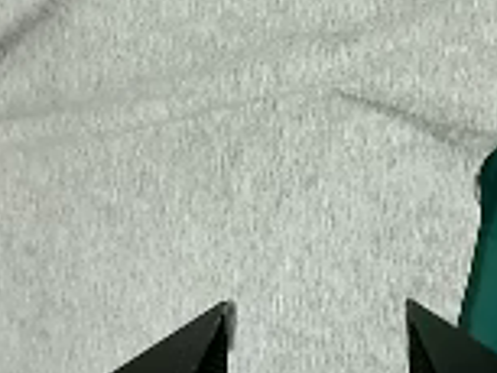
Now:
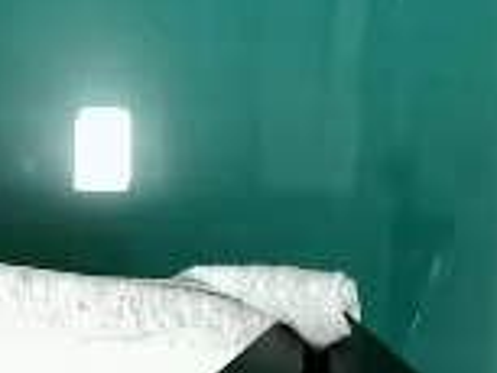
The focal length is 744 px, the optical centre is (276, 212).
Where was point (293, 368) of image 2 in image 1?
on the gripper
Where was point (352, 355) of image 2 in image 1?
on the gripper
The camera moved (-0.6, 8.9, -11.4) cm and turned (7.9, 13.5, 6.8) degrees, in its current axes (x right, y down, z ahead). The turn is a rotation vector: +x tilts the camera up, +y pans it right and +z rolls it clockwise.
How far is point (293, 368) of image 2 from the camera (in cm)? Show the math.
Match in image 1: it moves with the camera, so can't triangulate
Depth ~ 13.1 cm
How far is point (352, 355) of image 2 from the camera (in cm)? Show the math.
Match in image 1: it moves with the camera, so can't triangulate
Depth ~ 14.1 cm
